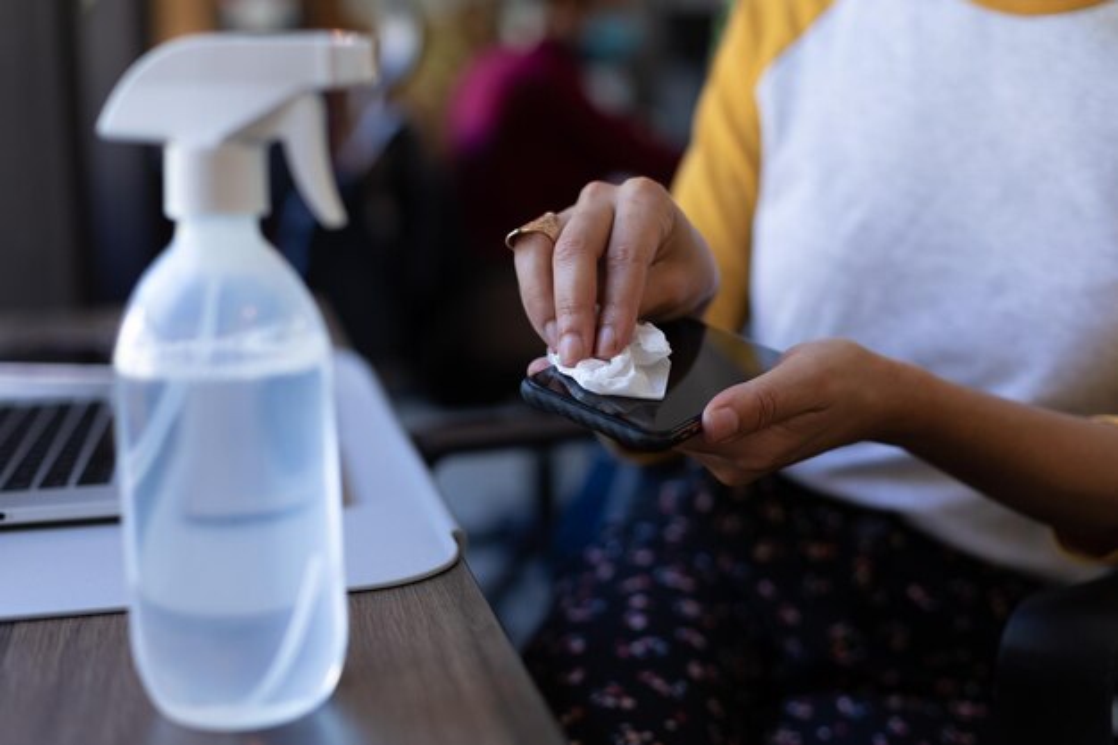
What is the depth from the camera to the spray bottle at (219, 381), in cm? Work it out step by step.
Edges: (241, 34), (202, 727)
True span across the view: about 25.1 cm
Span in the image = sqrt((241 - 202)^2 + (727 - 34)^2) = 694 px
Focal length: about 1060 px
Distance = focal length * true span / span in the image = 1060 * 25.1 / 694 = 38.3 cm
